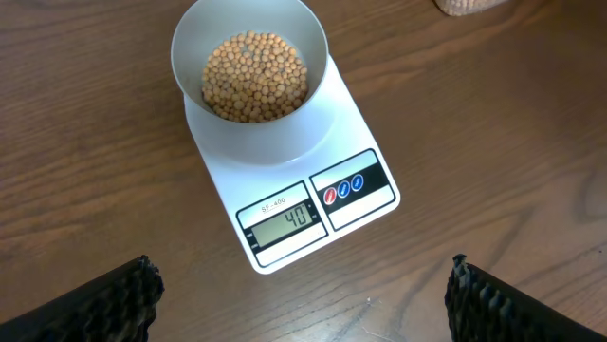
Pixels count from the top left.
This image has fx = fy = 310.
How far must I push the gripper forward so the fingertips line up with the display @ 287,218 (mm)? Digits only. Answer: 161
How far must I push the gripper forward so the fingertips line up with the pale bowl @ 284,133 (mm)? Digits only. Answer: 186
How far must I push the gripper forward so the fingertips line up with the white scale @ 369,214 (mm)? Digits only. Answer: 172
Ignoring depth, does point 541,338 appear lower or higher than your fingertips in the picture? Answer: Lower
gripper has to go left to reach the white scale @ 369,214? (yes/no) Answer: No
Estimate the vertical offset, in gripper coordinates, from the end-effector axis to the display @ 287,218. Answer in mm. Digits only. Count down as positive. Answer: 88
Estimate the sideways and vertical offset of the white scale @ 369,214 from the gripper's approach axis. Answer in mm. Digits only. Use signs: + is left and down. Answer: [-60, 91]
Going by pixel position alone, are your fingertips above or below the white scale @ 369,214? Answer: Below
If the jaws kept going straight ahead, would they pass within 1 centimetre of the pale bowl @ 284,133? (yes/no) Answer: No
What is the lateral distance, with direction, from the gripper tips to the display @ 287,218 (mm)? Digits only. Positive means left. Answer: 16
